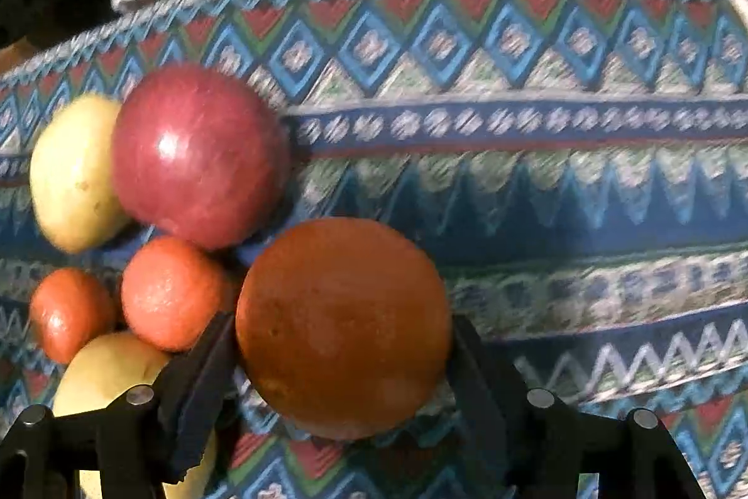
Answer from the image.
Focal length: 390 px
Is the breadth of the orange @ (342, 308) smaller than 87 millimeters?
=> Yes
closer to camera: the cloth @ (583, 129) or the red apple @ (199, 151)?
=> The red apple
So how far away from us is the orange @ (342, 308) in this picture? Roughly is fine.
=> 88 millimeters
